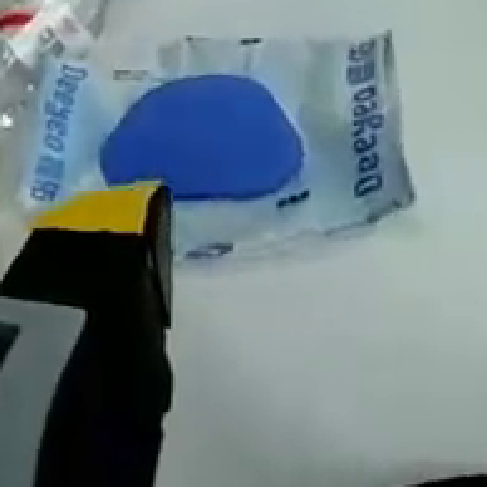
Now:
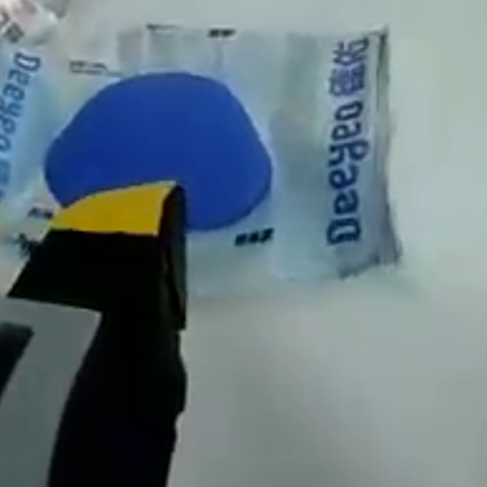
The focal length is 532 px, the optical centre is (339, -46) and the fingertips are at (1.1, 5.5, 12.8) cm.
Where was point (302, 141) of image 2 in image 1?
[328, 122]
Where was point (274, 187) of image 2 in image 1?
[307, 158]
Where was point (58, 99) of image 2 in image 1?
[106, 103]
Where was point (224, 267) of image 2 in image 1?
[268, 226]
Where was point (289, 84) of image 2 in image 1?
[313, 79]
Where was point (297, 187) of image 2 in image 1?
[326, 156]
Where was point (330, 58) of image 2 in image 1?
[345, 57]
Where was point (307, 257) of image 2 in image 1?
[339, 209]
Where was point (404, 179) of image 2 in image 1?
[411, 147]
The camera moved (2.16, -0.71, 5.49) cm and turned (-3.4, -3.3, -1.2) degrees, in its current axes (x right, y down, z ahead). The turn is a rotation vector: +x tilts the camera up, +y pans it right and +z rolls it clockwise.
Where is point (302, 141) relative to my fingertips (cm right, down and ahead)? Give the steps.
Match in image 1: (328, 122)
Lens distortion: small
Without the rotation = (328, 122) rotated by (3.4, 3.3, 1.2) degrees = (355, 88)
Parallax in x = 355 − 302 = 53 px
Pixels from centre = 355 − 339 = 16 px
Depth = (focal length × move right − pixels from centre × move ahead) / parallax = (532 × 2.16 − 16 × 5.49) / 53 = (1149.12 − 87.84) / 53 = 1061.28 / 53 = 20.0 cm
Right of the camera ≈ -1.5 cm
Down from the camera ≈ 7.4 cm
From the fingertips = (right, down, depth) − fingertips = (-1.5, 7.4, 20.0) − (1.1, 5.5, 12.8) = (-2.6, 1.9, 7.2) cm
Is that point where the fingertips would close? no
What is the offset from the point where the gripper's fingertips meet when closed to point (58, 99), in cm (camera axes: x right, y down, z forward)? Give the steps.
Match in image 1: (106, 103)
Lens distortion: too large to triangulate
Estimated depth ≈ 23.7 cm
Right of the camera ≈ -14.3 cm
Down from the camera ≈ 7.4 cm
From the fingertips = (right, down, depth) − fingertips = (-14.3, 7.4, 23.7) − (1.1, 5.5, 12.8) = (-15.4, 1.9, 10.9) cm
Is that point where the fingertips would close? no
